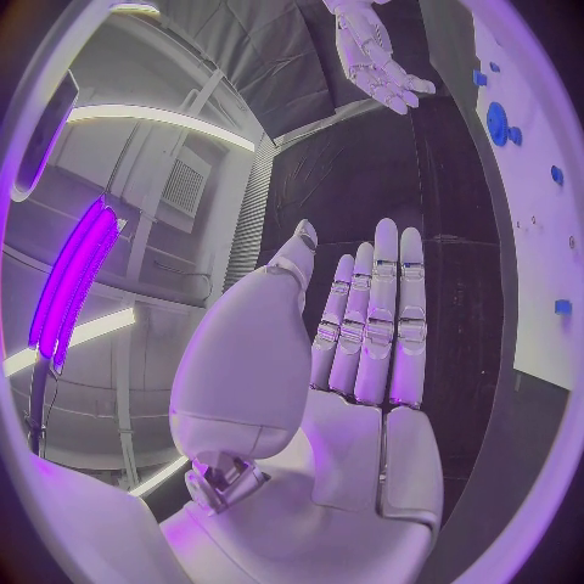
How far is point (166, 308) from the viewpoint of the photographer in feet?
5.264

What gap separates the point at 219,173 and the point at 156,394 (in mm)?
2411

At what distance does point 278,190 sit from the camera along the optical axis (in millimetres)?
1159

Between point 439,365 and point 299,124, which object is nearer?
point 439,365

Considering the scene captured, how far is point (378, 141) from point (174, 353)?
2.544 m

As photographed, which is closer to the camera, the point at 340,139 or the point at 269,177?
the point at 340,139

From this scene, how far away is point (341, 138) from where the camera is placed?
886 millimetres

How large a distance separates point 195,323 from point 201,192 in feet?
4.512

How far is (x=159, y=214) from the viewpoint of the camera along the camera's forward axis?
4.868ft

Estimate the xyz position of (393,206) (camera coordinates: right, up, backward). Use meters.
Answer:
(0.453, 0.323, -0.646)

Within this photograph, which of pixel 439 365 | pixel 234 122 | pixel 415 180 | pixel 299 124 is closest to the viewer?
pixel 439 365

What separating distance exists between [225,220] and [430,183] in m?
1.771

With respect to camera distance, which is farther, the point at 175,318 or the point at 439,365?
the point at 175,318

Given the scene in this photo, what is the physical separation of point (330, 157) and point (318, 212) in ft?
1.100

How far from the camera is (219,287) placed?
1499mm

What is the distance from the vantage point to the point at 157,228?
1503 millimetres

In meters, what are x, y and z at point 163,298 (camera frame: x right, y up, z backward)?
(-1.550, -0.047, -1.594)

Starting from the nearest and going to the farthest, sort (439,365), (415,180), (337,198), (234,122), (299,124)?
1. (439,365)
2. (415,180)
3. (337,198)
4. (299,124)
5. (234,122)

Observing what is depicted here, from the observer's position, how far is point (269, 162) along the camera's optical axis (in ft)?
4.325

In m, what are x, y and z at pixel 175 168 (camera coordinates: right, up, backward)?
(-1.483, 1.247, -1.523)

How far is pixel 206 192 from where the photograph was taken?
75.47 inches

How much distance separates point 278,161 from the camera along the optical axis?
123.0 cm

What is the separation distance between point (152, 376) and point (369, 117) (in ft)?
8.507
